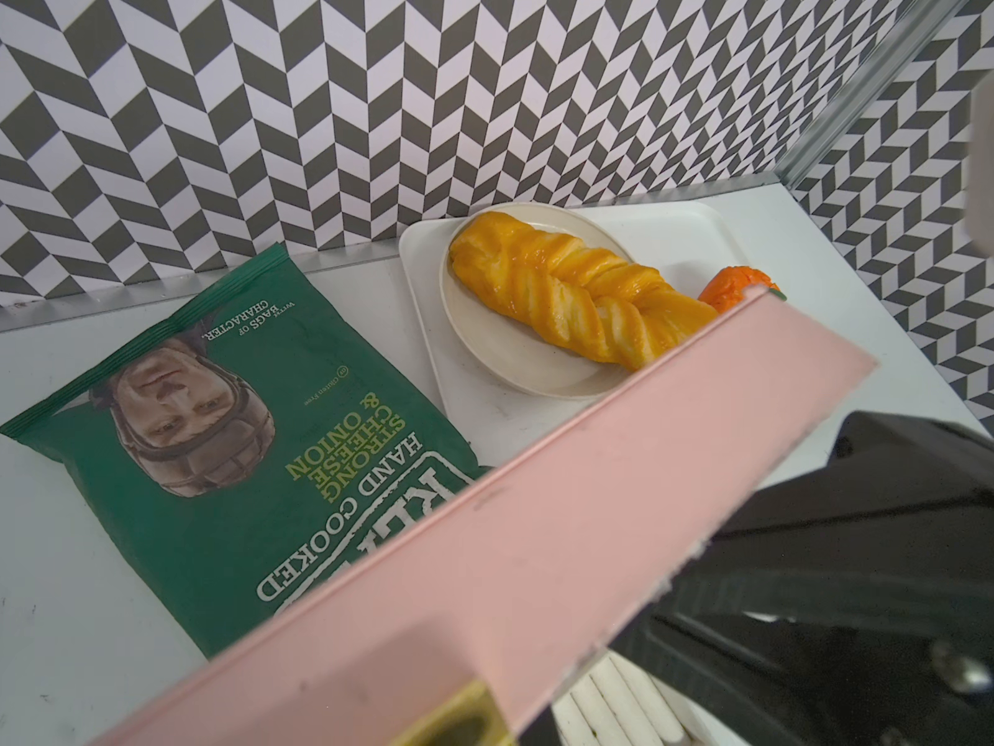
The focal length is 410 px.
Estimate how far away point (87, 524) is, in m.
0.252
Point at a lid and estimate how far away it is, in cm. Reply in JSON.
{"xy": [546, 517], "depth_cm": 7.0}
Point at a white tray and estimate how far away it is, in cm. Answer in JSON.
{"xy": [701, 233], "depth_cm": 50.0}
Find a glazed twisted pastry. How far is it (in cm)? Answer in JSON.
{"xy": [565, 291], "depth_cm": 34.9}
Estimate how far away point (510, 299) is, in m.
0.359
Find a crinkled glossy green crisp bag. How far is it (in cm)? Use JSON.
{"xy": [249, 464], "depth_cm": 27.3}
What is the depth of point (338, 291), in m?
0.359
